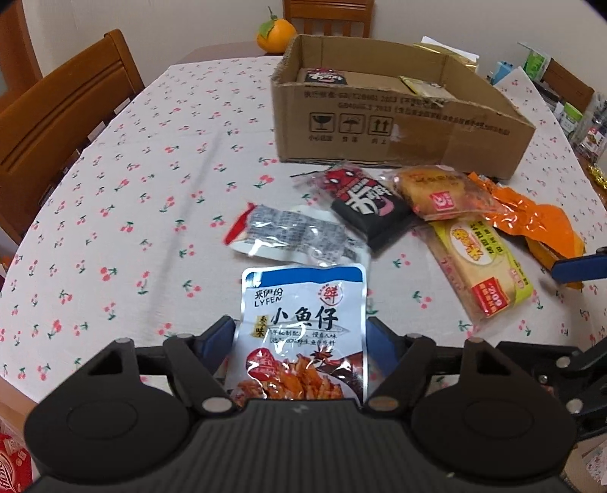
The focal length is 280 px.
* **depth to point (67,218) (millimeters):** 212
* **point (179,468) distance to camera (millimeters):** 37
* **direct distance point (179,468)–point (304,113) (millimeters):** 223
* **greater camera distance (point (217,397), point (192,65)):** point (192,65)
* **depth of point (304,113) (millimeters):** 201
* **point (315,103) camera depth (millimeters):** 193
